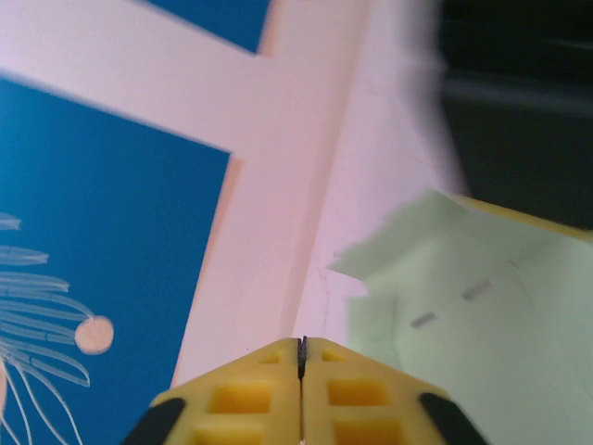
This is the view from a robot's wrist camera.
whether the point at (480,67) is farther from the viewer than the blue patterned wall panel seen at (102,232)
No.

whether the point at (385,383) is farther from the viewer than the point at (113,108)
No.

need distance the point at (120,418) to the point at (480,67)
45 cm.

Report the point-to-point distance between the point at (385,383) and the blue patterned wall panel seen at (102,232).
38 cm.

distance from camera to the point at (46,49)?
36 cm.

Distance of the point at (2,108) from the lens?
34 cm.

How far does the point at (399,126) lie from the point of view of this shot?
36 cm.

